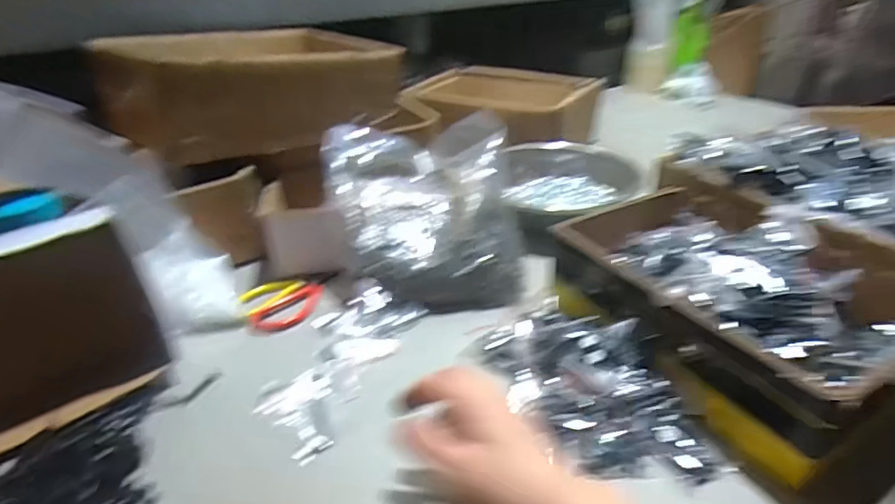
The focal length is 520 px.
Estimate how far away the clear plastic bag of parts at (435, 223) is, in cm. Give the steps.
Opposite edges: (329, 206), (509, 206)
True size ≈ 22.7 cm
Size in the image = 509 - 329 = 180 px
Depth = focal length * true size / size in the image = 520 * 22.7 / 180 = 65.6 cm
